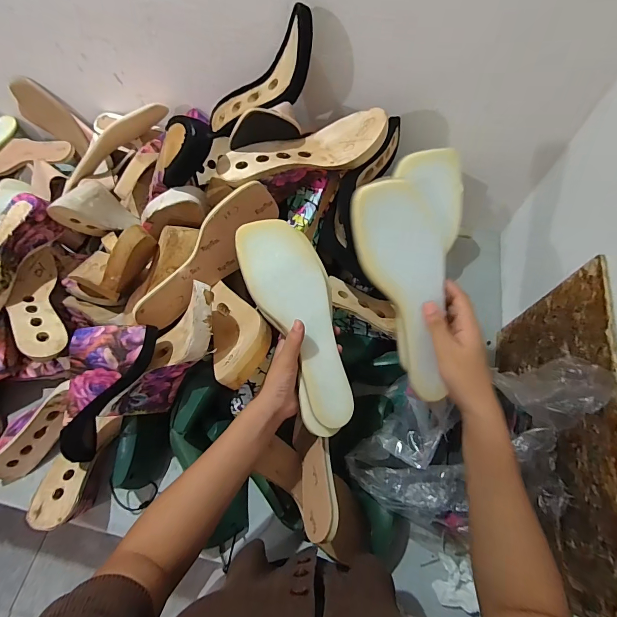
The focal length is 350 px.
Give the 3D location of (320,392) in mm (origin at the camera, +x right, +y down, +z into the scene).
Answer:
(14, 96, 403)

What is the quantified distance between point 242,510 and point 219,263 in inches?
14.66

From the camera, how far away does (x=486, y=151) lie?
0.59 m

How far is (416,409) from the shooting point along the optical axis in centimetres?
53.1

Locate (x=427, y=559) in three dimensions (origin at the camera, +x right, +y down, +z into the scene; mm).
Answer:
(170, 359, 507)

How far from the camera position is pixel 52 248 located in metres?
0.64

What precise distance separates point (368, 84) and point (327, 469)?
1.817ft

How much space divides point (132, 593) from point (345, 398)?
10.06 inches

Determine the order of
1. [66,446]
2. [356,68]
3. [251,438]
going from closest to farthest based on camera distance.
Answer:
[251,438] → [66,446] → [356,68]

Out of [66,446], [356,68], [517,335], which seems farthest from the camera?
[517,335]

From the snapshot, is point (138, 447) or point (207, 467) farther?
point (138, 447)

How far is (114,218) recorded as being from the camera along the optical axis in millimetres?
614

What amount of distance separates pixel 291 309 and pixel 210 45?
0.45m

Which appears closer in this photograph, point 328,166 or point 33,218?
point 328,166

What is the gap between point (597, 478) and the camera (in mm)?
360

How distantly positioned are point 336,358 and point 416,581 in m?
0.36

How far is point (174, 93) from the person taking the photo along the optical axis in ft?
2.08

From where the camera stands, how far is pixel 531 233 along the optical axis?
0.63 metres

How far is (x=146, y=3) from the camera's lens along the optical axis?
513 millimetres

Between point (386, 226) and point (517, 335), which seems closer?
point (386, 226)

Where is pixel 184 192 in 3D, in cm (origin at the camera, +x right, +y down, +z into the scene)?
(-16.8, -15.7, 47.9)

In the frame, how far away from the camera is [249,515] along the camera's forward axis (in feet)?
1.77

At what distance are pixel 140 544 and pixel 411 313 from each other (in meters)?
0.35
